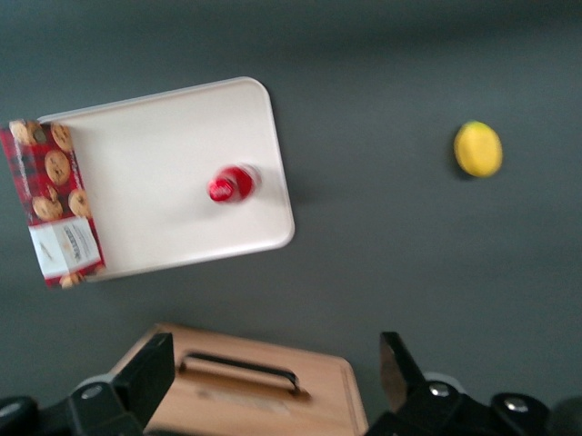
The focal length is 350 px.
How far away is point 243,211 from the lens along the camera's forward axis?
561 mm

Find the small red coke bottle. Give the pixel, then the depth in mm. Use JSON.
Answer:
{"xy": [233, 183], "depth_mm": 436}

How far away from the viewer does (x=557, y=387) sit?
62.6cm

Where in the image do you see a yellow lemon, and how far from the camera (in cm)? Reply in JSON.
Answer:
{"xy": [477, 148], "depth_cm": 49.7}

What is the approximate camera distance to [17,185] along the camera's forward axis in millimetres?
459

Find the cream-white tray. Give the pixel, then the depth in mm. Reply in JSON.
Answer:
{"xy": [154, 144], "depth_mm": 549}

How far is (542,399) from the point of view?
2.049 feet

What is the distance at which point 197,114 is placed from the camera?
543mm

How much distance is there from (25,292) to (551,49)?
0.913 metres

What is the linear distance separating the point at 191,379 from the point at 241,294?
17.4 centimetres

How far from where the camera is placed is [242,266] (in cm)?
57.9

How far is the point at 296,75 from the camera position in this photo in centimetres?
53.5

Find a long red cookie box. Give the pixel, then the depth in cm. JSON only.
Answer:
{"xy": [53, 204], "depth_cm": 48.1}

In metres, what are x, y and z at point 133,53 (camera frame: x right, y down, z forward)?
(-0.246, -0.252, 0.528)

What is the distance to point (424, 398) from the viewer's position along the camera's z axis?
0.091 m

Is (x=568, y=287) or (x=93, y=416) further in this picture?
(x=568, y=287)

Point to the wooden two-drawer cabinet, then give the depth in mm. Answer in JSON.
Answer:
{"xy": [245, 390], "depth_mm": 438}

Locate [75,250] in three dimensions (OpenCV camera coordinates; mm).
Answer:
(-321, 47, 509)

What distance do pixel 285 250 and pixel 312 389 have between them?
211 millimetres

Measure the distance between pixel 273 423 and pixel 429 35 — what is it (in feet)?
1.867

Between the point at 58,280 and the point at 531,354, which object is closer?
the point at 58,280
